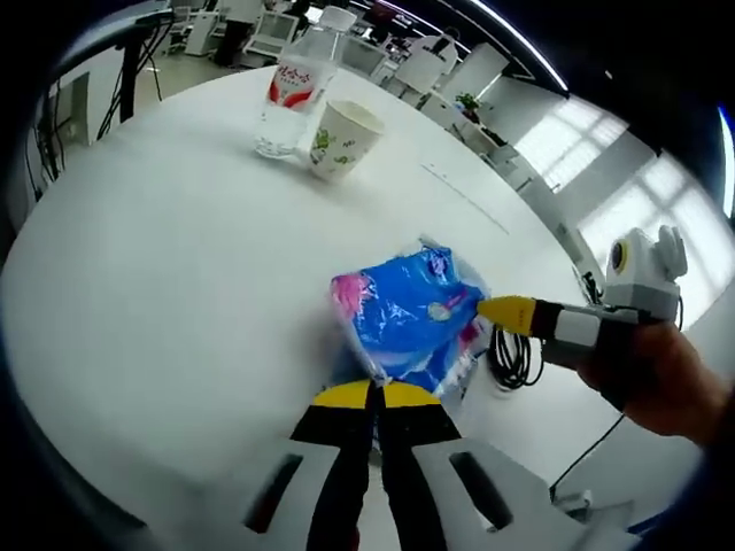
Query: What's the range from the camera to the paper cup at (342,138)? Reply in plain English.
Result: It's roughly 20.9 centimetres from the lens.
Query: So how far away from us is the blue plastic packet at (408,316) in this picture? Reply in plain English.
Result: Approximately 13.9 centimetres.
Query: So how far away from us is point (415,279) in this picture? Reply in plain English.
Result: It's 16.0 centimetres away.
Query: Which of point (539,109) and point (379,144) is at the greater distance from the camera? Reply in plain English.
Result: Point (539,109), I'd say.
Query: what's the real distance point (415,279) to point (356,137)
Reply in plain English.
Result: Just about 15.1 centimetres.
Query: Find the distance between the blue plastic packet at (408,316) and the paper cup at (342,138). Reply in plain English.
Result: Just about 17.9 centimetres.
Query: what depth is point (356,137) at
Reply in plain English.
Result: It's about 20.8 centimetres away.
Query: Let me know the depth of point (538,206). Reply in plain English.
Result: 182.7 centimetres from the camera.
